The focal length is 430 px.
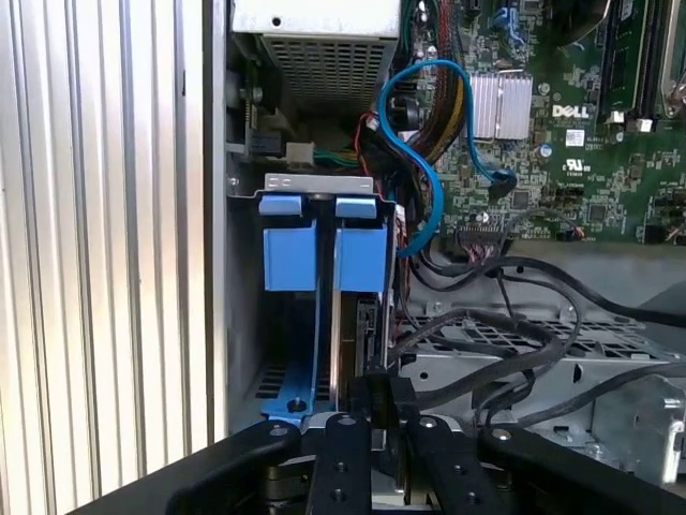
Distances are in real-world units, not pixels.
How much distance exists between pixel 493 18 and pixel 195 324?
0.316 m

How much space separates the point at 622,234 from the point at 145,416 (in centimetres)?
40.6

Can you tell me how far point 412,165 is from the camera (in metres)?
0.226

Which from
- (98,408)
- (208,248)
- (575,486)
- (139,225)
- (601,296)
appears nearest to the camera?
(575,486)

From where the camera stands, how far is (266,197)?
0.560ft

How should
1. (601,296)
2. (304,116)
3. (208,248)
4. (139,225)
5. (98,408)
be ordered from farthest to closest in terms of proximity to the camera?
(98,408)
(139,225)
(601,296)
(304,116)
(208,248)

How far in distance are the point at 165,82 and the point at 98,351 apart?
8.74 inches

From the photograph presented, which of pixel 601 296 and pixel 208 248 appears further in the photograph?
pixel 601 296

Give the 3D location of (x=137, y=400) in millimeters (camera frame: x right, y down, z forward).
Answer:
(-173, 116, 353)

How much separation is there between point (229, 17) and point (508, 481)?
0.567ft

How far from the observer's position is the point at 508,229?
303mm

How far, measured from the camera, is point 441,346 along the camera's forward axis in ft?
0.831

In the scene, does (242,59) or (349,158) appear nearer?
(242,59)

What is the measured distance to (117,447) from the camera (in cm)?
35.8

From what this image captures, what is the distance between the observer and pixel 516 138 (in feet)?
0.974

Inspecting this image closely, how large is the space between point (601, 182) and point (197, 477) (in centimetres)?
32.6

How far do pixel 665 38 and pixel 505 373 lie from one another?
0.821 feet

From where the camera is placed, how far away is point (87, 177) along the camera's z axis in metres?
0.325

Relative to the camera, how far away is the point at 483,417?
9.36 inches

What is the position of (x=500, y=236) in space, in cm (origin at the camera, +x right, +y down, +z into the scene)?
(11.3, -1.9, 30.6)

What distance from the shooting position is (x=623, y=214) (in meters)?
0.310

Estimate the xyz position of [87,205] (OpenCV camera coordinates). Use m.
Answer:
(-0.201, -0.045, 0.328)

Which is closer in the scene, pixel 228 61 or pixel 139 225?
pixel 228 61
